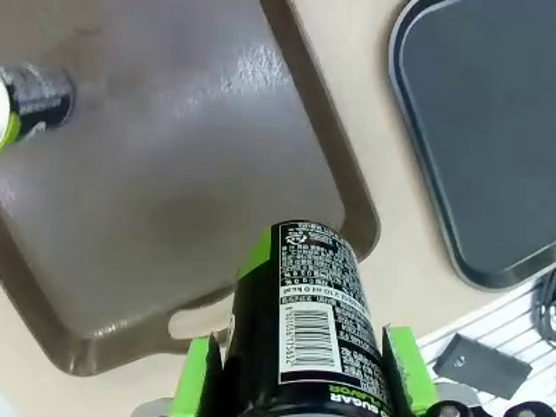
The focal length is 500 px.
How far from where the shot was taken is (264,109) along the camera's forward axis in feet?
1.179

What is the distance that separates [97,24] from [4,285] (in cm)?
21.0

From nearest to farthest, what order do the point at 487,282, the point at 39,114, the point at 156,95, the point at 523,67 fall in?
the point at 39,114
the point at 156,95
the point at 523,67
the point at 487,282

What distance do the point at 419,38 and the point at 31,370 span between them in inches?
17.03

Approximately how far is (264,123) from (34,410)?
34.3 centimetres

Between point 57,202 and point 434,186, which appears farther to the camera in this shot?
point 434,186

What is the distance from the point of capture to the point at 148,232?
1.231 ft

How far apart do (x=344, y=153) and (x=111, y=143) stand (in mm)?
170

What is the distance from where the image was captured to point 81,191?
1.181 feet

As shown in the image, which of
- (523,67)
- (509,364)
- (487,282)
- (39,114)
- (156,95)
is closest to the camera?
(39,114)

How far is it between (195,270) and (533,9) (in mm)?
353

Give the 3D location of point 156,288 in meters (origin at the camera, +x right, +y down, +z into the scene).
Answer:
(-0.097, 0.063, 0.389)

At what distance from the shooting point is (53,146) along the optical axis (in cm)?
34.8

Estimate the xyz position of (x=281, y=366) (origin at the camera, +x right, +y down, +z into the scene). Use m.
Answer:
(0.001, 0.035, 0.109)

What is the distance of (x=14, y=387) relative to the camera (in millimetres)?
405

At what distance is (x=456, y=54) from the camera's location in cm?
36.5

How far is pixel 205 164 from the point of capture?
36.6 centimetres

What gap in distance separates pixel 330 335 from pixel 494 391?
636mm

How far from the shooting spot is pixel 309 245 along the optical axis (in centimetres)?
16.2

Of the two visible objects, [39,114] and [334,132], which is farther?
[334,132]

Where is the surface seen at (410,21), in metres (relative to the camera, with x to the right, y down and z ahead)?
(0.099, -0.142, 0.353)

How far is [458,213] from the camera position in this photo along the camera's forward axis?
15.81 inches

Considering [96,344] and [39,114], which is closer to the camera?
[39,114]
